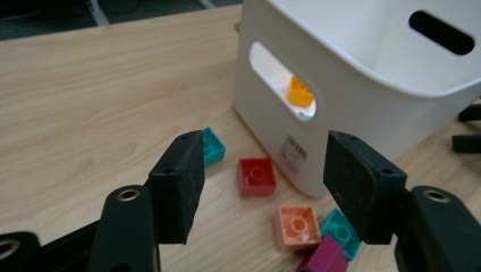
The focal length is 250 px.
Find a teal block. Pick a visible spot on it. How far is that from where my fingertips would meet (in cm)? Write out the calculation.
Where the fingertips would meet: at (261, 152), depth: about 11.4 cm
Teal block: at (214, 149), depth: about 25.1 cm
Forward = object depth - fingertip depth = 25.1 - 11.4 = 13.7 cm
Right of the fingertips: about -3.6 cm
Down from the fingertips: about 0.5 cm
Straight-line distance = sqrt(forward^2 + right^2 + down^2) = sqrt(13.7^2 + (-3.6)^2 + 0.5^2) = 14.2 cm
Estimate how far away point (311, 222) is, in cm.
21.0
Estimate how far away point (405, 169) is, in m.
0.29
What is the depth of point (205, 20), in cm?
43.2
